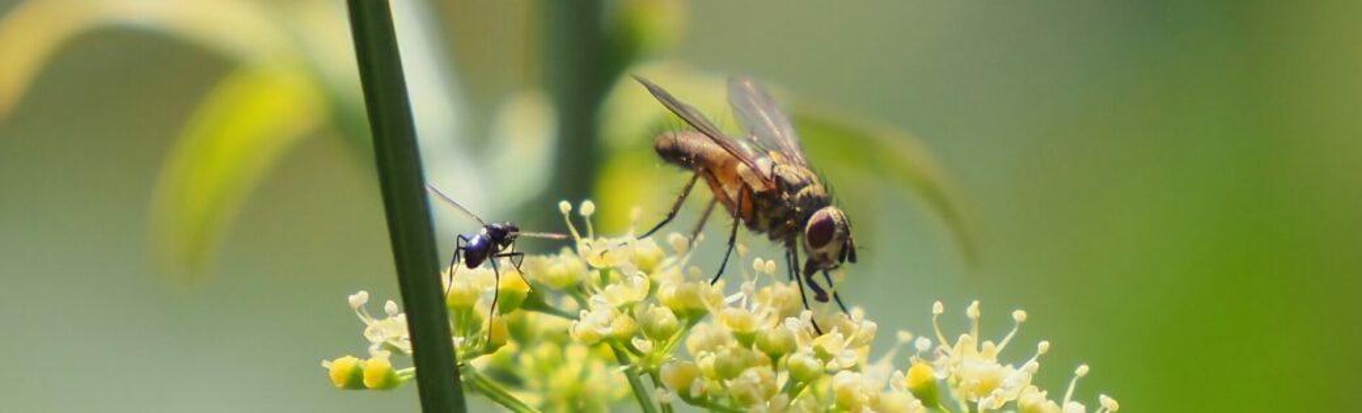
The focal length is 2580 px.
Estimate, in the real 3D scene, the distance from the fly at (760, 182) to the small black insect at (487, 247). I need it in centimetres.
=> Looks like 1.8 cm.
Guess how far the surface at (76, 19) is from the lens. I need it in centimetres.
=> 9.9 cm, roughly.
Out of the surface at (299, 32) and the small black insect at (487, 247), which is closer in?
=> Going with the small black insect at (487, 247).
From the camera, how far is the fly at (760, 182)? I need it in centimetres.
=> That's 8.8 cm.
